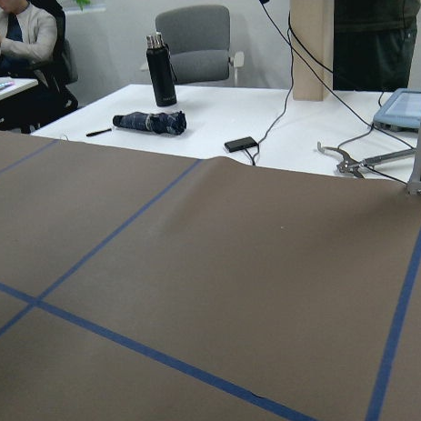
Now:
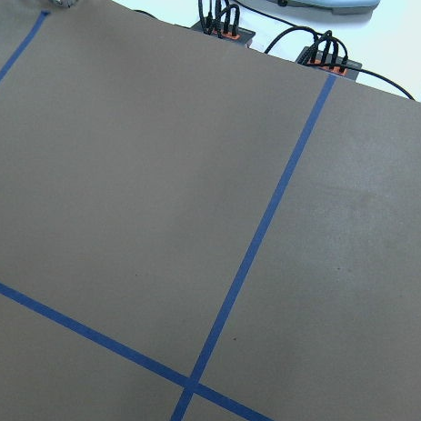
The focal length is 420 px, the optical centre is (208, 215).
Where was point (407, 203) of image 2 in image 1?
out of view
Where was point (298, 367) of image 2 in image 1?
out of view
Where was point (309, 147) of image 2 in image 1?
out of view
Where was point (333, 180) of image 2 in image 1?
out of view
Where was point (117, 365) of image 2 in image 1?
out of view
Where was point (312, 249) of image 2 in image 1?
out of view
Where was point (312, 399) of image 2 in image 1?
out of view
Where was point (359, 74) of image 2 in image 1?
out of view
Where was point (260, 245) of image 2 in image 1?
out of view
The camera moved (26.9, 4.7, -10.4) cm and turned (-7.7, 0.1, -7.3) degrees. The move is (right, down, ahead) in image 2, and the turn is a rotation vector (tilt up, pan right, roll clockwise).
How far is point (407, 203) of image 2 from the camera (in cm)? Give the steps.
In image 1: out of view, so can't triangulate
Depth by eye ≈ 46.2 cm
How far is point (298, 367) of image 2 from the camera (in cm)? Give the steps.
In image 1: out of view, so can't triangulate
Depth by eye ≈ 40.7 cm
